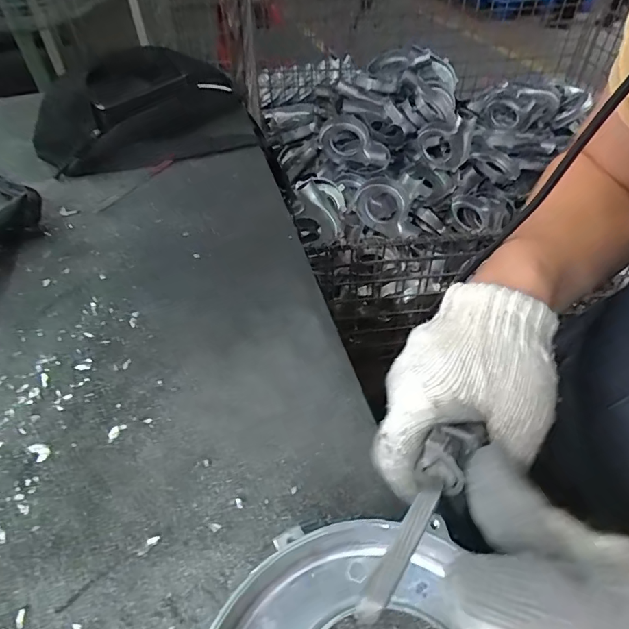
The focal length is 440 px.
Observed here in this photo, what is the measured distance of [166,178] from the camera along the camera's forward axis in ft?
1.639

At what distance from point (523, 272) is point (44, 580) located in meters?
0.312

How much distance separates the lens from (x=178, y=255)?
0.406 m

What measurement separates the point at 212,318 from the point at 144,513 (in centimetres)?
14.7

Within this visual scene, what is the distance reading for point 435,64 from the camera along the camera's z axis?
135.2cm

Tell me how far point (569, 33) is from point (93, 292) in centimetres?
179.6

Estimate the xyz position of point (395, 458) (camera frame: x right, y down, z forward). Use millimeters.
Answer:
(42, 75, 229)

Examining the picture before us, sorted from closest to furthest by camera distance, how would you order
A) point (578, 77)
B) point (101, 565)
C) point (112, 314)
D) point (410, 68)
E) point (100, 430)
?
point (101, 565), point (100, 430), point (112, 314), point (410, 68), point (578, 77)

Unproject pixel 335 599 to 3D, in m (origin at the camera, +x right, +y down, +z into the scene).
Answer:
(0.010, 0.133, 0.207)

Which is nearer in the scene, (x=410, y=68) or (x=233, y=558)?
(x=233, y=558)

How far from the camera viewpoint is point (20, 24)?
100.4cm

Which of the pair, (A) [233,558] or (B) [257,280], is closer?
(A) [233,558]

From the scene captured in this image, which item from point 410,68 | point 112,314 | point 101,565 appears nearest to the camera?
point 101,565

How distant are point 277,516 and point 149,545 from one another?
0.067m

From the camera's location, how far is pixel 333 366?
309 millimetres

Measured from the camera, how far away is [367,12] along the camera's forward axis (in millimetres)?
1691

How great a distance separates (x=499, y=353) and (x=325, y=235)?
0.896 metres

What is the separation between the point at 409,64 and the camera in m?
1.320

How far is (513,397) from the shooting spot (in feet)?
0.752

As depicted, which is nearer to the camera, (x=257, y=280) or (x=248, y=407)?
(x=248, y=407)

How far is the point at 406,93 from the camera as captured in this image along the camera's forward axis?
1298 millimetres

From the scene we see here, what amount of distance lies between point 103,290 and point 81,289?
0.062 feet

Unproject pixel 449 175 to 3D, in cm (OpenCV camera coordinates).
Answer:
(38.0, -39.4, 125.4)
